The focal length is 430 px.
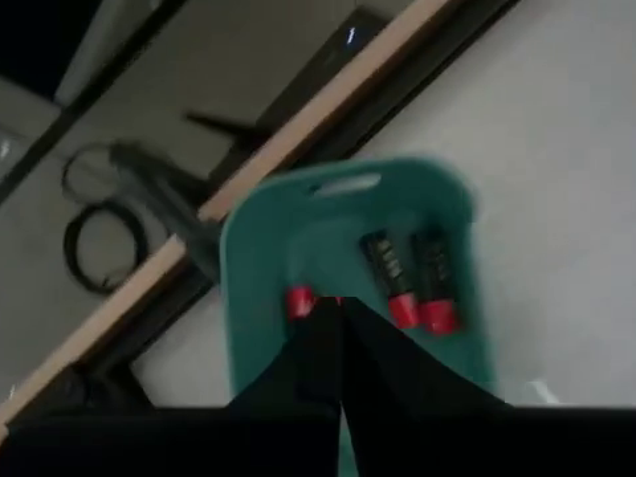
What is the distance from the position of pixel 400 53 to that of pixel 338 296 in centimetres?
12.6

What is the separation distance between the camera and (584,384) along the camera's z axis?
19.5 centimetres

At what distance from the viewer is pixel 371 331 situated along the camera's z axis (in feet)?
0.272

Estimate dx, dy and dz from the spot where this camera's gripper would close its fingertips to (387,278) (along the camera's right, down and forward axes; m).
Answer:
(0.028, -0.001, 0.095)

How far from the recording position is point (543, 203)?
206mm

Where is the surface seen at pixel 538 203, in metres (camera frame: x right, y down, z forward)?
(0.104, -0.016, 0.207)

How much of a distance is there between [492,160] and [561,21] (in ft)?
0.243

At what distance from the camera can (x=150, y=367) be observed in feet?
0.818

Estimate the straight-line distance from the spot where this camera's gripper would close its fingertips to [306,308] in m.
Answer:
0.111

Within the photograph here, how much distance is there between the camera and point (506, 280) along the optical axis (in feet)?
0.680

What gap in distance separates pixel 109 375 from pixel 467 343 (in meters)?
0.194

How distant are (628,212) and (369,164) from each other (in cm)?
12.4

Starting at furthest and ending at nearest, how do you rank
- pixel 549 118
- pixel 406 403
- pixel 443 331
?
pixel 549 118
pixel 443 331
pixel 406 403

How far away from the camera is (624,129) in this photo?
20.1cm

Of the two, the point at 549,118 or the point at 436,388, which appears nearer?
the point at 436,388

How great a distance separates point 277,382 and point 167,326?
20.4 cm

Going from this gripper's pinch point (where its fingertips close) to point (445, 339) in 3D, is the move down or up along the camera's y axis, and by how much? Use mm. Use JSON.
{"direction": "down", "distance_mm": 27}

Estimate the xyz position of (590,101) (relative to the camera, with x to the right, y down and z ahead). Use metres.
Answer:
(0.127, -0.064, 0.206)

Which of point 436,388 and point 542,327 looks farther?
point 542,327

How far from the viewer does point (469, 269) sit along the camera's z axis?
18.0 cm

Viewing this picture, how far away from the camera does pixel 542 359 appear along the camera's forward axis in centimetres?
20.0

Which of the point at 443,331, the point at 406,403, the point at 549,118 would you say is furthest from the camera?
the point at 549,118

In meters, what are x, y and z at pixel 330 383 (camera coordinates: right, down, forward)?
(0.002, 0.021, 0.063)

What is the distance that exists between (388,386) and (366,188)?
152mm

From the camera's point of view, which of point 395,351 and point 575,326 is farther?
point 575,326

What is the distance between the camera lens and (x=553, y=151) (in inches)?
8.18

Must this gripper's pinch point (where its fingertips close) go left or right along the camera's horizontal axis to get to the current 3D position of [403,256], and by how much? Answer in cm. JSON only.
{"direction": "right", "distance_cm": 3.8}
